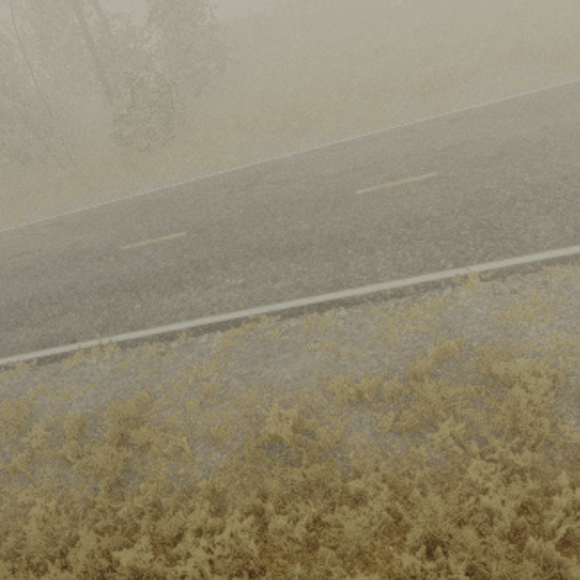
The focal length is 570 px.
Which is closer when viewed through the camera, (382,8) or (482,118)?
(482,118)

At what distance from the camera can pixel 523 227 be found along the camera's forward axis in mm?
11007

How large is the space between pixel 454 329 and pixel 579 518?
345 centimetres

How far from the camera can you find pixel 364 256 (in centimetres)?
1141

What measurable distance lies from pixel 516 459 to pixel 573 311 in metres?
3.09

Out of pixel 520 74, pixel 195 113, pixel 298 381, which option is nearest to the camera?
pixel 298 381

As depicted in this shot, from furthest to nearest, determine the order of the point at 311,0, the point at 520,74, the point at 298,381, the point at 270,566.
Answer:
the point at 311,0 → the point at 520,74 → the point at 298,381 → the point at 270,566

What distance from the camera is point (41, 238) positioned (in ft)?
52.7

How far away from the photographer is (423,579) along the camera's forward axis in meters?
6.44

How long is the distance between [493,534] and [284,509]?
2.50 m

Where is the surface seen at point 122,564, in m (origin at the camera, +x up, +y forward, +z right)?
(-3.55, 6.86, -2.16)

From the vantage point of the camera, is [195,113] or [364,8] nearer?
[195,113]

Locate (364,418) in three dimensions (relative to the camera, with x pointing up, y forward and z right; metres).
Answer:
(-1.88, 8.32, 1.04)

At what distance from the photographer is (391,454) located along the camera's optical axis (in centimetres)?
779

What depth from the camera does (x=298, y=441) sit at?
8115 mm

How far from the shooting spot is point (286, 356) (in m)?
9.80

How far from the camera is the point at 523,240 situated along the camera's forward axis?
1073 cm

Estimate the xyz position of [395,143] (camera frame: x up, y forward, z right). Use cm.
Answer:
(363, 1535, 254)

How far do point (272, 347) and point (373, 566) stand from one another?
4299 millimetres

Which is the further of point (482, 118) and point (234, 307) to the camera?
point (482, 118)

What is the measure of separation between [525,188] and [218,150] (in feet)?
33.3

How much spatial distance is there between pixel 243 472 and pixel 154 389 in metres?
2.64

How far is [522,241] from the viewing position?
10703 mm
